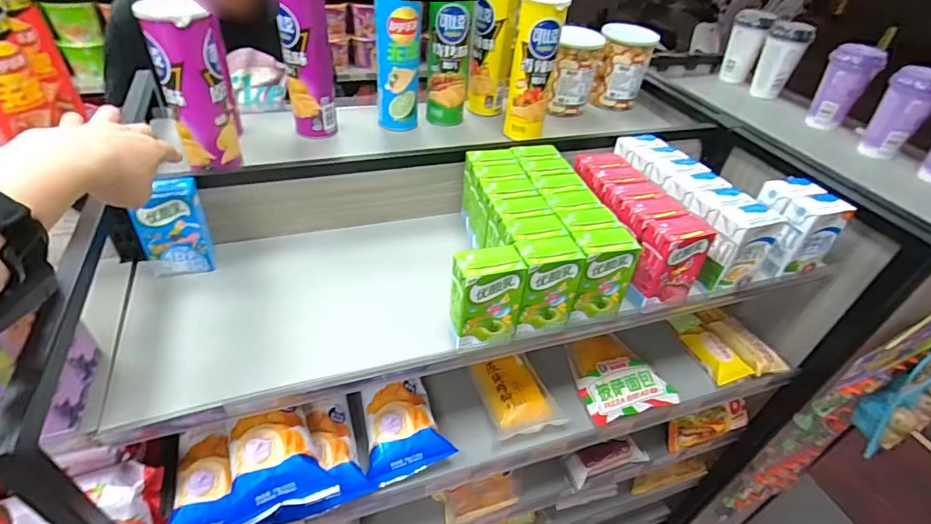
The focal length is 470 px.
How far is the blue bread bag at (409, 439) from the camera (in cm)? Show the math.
Edges: (375, 386), (417, 473)
Actual span ≈ 11.9 cm
Span in pixels = √((417 - 375)² + (473 - 386)²) = 97 px
Depth = focal length · actual span / span in pixels = 470 · 11.9 / 97 = 57.7 cm
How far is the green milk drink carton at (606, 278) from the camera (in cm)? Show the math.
Edges: (606, 226), (606, 316)
Actual span ≈ 10.1 cm
Span in pixels = 316 - 226 = 90 px
Depth = focal length · actual span / span in pixels = 470 · 10.1 / 90 = 52.7 cm
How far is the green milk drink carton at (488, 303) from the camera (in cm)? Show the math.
Edges: (489, 247), (489, 343)
Actual span ≈ 9.9 cm
Span in pixels = 343 - 247 = 96 px
Depth = focal length · actual span / span in pixels = 470 · 9.9 / 96 = 48.5 cm
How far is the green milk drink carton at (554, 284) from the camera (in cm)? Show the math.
Edges: (548, 237), (548, 329)
Actual span ≈ 10.0 cm
Span in pixels = 329 - 237 = 92 px
Depth = focal length · actual span / span in pixels = 470 · 10.0 / 92 = 51.1 cm
